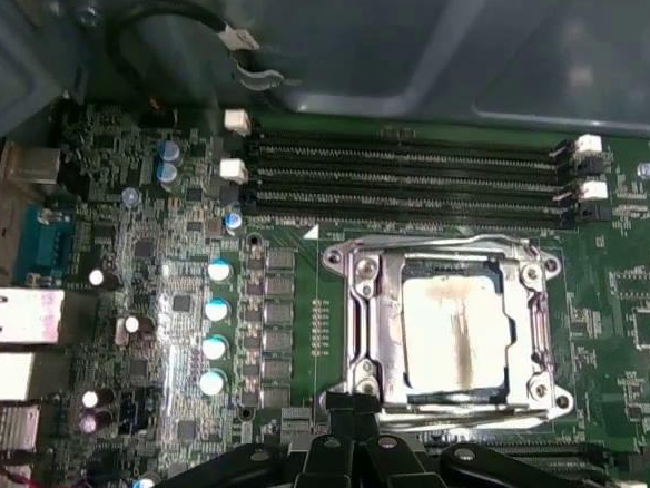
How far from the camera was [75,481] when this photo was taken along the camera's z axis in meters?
0.156

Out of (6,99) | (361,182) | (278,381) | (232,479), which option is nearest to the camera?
(232,479)

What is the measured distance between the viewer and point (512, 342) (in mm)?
179

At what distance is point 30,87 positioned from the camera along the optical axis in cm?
12.4

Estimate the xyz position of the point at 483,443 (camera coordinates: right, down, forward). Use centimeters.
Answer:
(6.3, 8.0, 17.4)

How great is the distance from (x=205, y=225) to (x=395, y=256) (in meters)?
0.079

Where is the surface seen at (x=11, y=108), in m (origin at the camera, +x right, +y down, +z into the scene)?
(-0.089, -0.038, 0.124)

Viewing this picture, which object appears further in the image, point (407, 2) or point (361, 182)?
point (361, 182)

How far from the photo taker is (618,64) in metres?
0.161

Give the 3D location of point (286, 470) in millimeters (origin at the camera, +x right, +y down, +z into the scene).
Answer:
(-10, 56, 109)

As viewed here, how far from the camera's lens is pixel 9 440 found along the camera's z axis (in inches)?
5.66

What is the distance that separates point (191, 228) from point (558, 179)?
162mm

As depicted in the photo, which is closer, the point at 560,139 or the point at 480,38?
the point at 480,38

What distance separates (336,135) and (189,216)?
71mm

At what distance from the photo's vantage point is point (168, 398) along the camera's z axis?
0.166 meters

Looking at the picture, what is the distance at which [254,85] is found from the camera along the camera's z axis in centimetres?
17.7

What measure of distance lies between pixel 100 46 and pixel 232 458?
13.7 centimetres

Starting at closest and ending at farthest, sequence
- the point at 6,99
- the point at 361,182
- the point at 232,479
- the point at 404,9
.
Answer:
1. the point at 232,479
2. the point at 6,99
3. the point at 404,9
4. the point at 361,182

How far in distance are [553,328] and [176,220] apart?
0.166m

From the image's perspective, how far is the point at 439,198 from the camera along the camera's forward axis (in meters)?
0.193

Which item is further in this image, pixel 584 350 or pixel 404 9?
pixel 584 350

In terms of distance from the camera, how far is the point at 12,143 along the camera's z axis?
0.155m

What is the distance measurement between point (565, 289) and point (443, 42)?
0.385ft
